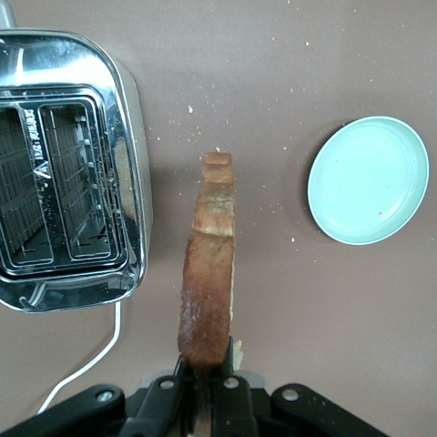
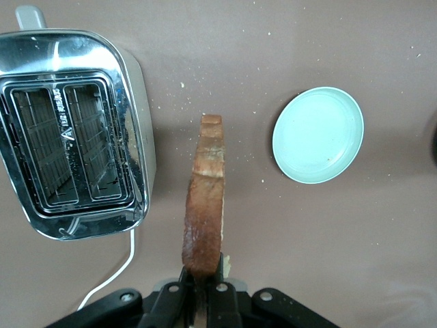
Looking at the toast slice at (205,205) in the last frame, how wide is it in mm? Probably around 19mm.
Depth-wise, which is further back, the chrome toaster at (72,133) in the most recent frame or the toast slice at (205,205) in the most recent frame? I think the chrome toaster.
